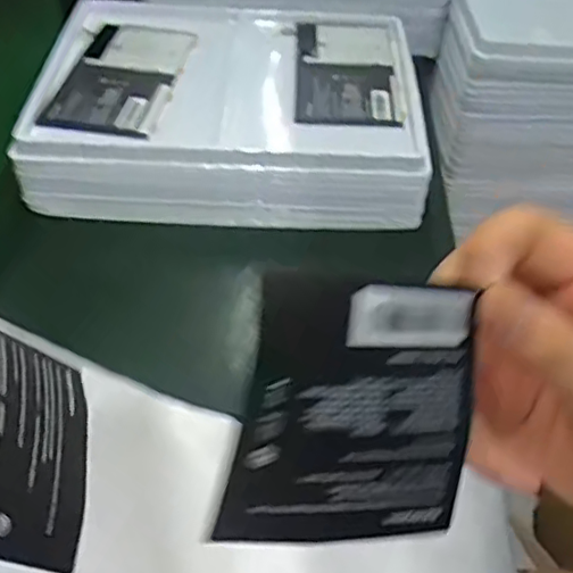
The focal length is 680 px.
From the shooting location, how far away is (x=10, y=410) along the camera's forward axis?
216 millimetres

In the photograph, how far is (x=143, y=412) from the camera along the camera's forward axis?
27.8cm

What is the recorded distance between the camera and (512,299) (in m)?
0.204

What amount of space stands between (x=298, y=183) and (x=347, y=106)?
0.091 m

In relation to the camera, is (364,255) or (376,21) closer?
(364,255)

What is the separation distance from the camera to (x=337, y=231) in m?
0.571

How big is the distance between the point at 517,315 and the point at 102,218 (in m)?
0.430

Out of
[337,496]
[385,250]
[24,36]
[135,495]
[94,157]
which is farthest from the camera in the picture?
[24,36]

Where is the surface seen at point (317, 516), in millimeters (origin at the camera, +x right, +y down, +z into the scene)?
(9, 65, 190)

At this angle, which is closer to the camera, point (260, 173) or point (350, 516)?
point (350, 516)

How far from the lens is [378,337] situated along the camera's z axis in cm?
18.4

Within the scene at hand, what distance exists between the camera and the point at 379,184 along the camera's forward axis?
531mm

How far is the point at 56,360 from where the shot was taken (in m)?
0.254

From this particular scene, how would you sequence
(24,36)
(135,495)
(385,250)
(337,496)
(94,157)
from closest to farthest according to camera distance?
(337,496), (135,495), (94,157), (385,250), (24,36)

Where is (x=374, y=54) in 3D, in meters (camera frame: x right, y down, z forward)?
(0.083, -0.219, 0.644)

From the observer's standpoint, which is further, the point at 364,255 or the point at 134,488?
the point at 364,255

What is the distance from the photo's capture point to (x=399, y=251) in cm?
58.6

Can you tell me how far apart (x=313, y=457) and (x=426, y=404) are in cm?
3.8

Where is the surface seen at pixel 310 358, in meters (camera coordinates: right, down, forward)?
(0.006, 0.019, 0.175)

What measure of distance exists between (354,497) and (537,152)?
23.46 inches

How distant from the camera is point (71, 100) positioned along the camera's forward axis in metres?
0.569

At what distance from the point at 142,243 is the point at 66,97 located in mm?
136
